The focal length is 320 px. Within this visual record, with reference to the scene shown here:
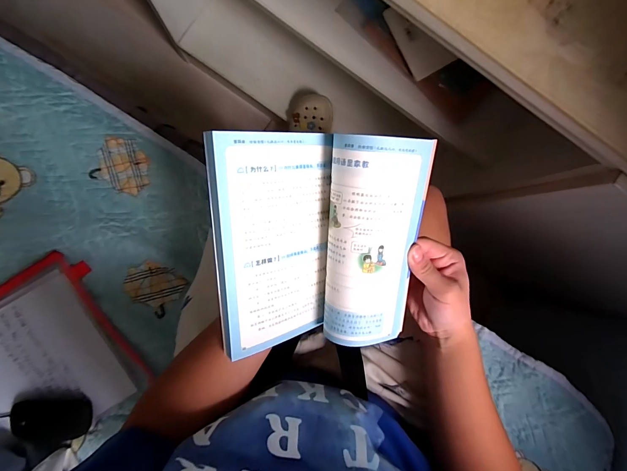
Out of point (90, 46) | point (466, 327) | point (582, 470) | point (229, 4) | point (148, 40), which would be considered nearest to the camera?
point (466, 327)

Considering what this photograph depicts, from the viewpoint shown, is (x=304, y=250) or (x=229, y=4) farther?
(x=229, y=4)

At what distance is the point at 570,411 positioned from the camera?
0.56 m

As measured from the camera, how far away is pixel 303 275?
335 mm

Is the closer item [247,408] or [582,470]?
[247,408]

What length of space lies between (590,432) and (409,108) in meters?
0.66

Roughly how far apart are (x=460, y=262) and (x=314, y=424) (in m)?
0.22

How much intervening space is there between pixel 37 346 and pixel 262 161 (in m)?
0.48

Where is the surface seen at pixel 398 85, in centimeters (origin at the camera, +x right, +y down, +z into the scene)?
(16.8, -29.5, 62.8)

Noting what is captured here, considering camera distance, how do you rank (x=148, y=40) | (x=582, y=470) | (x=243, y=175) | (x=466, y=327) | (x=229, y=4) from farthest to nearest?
(x=148, y=40) > (x=229, y=4) > (x=582, y=470) > (x=466, y=327) > (x=243, y=175)

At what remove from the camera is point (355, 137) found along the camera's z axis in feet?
0.93

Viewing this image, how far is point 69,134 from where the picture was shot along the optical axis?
0.48 m

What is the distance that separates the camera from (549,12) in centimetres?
31.9

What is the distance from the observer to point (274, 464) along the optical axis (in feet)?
0.90

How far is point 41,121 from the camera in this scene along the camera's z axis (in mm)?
478

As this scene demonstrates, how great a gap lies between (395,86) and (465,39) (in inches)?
13.29

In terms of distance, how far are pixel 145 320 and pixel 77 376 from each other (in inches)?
5.14

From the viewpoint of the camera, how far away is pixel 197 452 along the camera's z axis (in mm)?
260

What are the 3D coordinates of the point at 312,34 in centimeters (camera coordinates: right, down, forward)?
(-0.2, -39.8, 63.5)

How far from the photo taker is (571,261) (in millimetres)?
623

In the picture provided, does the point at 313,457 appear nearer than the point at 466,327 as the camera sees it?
Yes

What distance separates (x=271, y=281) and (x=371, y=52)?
1.736 feet

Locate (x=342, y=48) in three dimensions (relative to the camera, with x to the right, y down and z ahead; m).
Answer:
(0.058, -0.373, 0.640)
